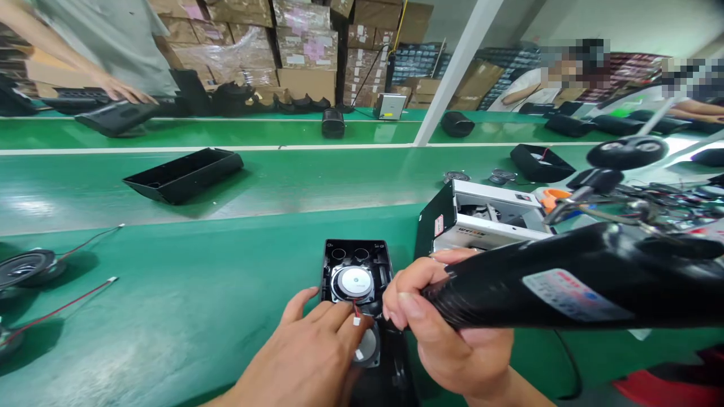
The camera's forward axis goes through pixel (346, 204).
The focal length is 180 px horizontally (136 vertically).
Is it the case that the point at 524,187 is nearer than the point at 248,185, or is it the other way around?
the point at 248,185

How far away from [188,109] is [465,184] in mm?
1189

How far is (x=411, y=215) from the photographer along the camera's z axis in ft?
1.361

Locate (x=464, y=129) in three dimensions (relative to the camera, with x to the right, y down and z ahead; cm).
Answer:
(54.2, -45.5, 81.7)

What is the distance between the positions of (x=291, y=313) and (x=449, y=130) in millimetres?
1059

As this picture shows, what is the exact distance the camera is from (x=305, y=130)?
105.8 cm

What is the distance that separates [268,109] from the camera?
3.249ft

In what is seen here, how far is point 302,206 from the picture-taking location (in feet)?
1.382

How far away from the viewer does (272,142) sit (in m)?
1.051

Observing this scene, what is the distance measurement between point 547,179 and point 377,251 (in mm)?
728

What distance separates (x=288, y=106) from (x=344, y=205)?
3.309ft

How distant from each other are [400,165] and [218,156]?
0.552 meters

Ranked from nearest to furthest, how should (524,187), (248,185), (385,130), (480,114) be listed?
1. (248,185)
2. (524,187)
3. (385,130)
4. (480,114)

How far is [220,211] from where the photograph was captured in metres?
0.396

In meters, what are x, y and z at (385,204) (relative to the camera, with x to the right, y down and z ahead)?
(0.095, 0.001, 0.434)

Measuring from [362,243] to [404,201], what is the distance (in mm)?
216

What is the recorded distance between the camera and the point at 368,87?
2.753 metres

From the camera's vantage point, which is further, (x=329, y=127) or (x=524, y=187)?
(x=329, y=127)

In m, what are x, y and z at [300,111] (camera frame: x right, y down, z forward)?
(-0.255, -0.686, 0.990)

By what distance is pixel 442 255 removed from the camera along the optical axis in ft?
0.394

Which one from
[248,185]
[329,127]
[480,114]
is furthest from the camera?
[480,114]

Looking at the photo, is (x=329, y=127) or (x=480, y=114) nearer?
(x=329, y=127)

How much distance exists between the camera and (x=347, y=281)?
0.244 m
